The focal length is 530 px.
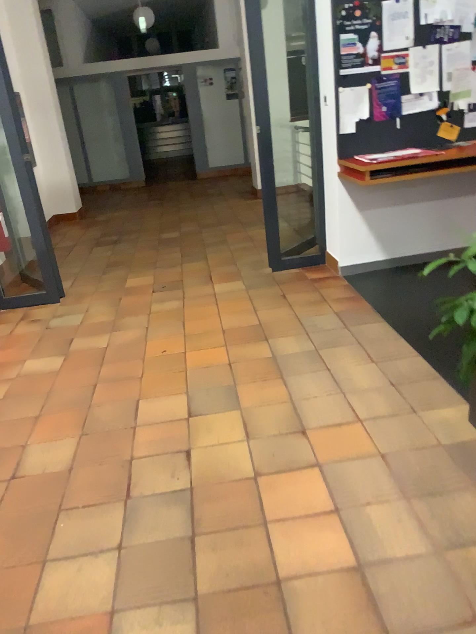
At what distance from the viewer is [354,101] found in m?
3.70

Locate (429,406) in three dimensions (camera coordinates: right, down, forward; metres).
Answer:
(0.86, 0.43, 2.36)

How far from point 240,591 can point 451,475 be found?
89cm

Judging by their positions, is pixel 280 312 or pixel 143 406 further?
pixel 280 312

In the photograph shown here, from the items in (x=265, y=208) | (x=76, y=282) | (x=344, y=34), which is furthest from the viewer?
(x=76, y=282)

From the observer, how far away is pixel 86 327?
12.2ft

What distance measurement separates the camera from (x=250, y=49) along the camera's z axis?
407 centimetres

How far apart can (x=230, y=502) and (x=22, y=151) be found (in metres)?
3.27

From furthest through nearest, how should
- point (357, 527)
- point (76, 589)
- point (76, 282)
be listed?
point (76, 282)
point (357, 527)
point (76, 589)

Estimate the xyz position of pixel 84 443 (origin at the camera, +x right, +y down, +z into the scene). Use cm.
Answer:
(-69, 60, 238)

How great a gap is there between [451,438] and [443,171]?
2.15 metres

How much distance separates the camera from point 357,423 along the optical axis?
230cm

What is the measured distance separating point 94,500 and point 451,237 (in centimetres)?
333

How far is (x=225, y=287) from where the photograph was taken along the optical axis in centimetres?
418

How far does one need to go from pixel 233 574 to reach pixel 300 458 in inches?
23.6

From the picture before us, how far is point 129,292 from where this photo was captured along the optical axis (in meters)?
4.30

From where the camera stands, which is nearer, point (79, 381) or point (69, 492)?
point (69, 492)

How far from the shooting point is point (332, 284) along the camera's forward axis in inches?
157

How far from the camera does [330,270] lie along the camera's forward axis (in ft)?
14.1

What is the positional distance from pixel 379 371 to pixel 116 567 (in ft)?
5.21

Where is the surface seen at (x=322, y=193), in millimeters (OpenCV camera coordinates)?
(690, -945, 4242)

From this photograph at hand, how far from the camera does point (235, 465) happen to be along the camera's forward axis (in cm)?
212

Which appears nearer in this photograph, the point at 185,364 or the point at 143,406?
the point at 143,406
